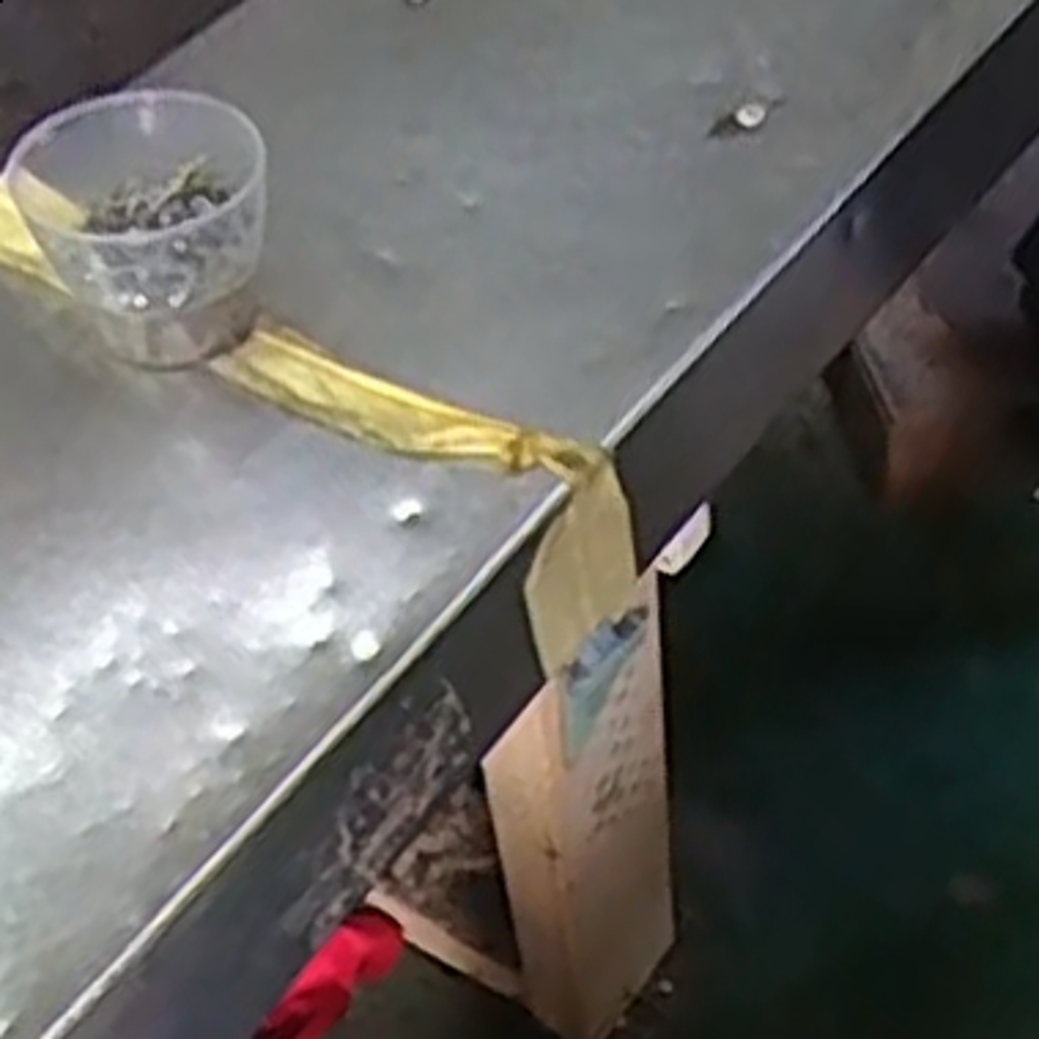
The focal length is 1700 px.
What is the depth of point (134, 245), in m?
0.438
